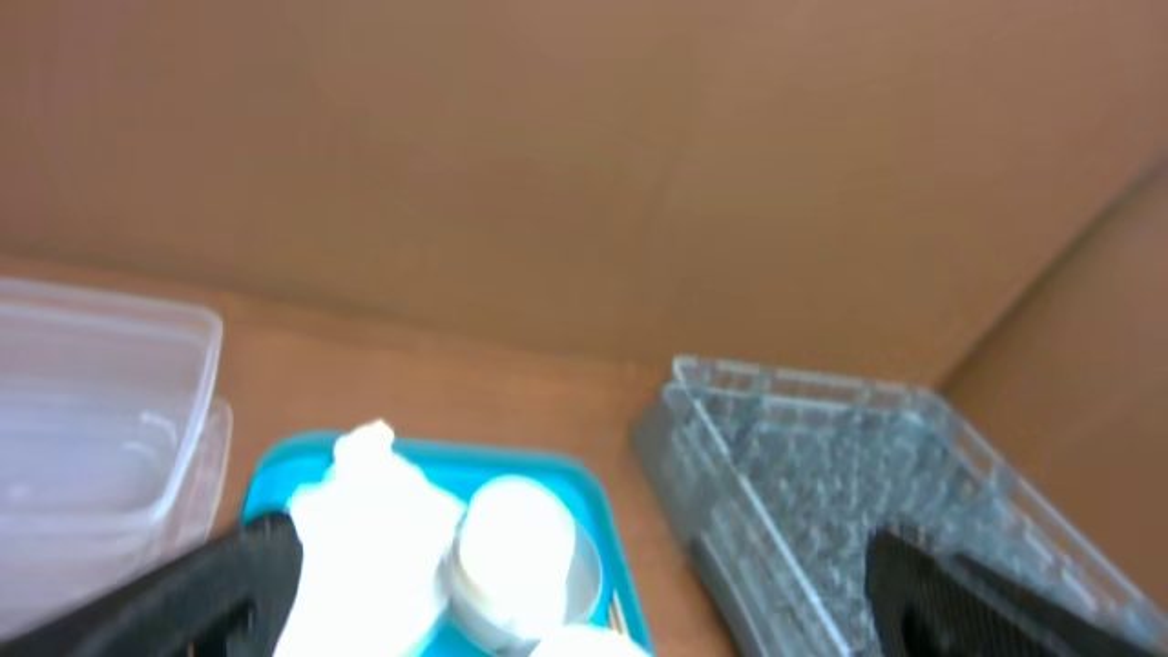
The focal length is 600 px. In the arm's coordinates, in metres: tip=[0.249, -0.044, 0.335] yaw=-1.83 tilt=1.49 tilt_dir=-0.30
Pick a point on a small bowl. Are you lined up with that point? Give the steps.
Small bowl: at (500, 630)
Spot straight below the gripper: below the picture
Offset right in the picture ≈ 0.070 m
Offset up in the picture ≈ 0.174 m
Picture right, in the arm's axes = (cos(yaw), sin(yaw)) = (cos(-1.83), sin(-1.83)) = (-0.256, -0.967)
Picture up, in the arm's axes = (-sin(yaw), cos(yaw)) = (0.967, -0.256)
Move = offset right * picture right + offset up * picture up = 0.070 * (-0.256, -0.967) + 0.174 * (0.967, -0.256) = (0.150, -0.112) m
New position = tip + move = (0.249, -0.044) + (0.150, -0.112) = (0.399, -0.156) m
Distance to move = sqrt(0.150^2 + (-0.112)^2) = 0.187 m
Lined up (within 0.02 m)? 0.187 >= 0.02, so no
